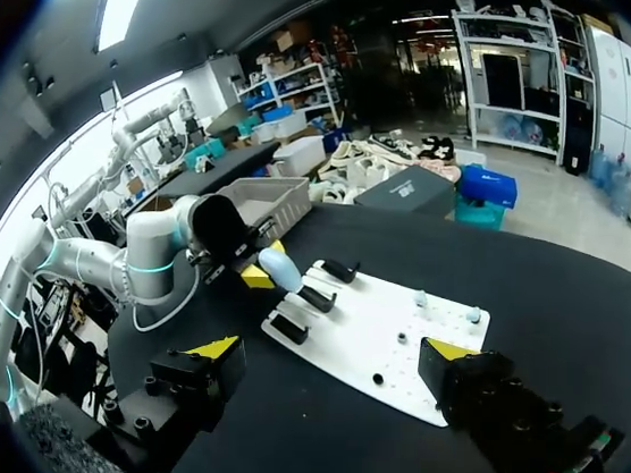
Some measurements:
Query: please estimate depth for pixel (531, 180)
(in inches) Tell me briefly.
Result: The camera sees pixel (531, 180) at a depth of 60.8in.
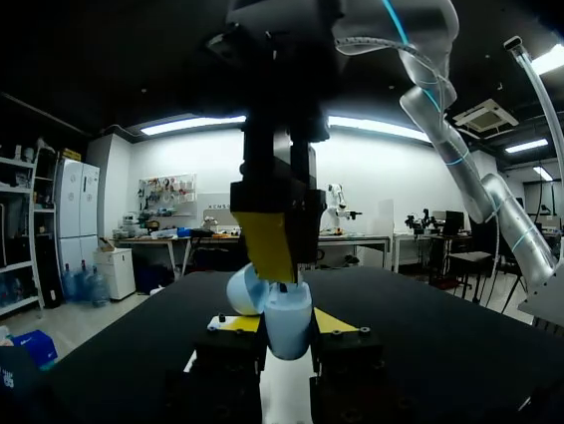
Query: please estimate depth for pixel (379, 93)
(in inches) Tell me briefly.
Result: The camera sees pixel (379, 93) at a depth of 110.2in.
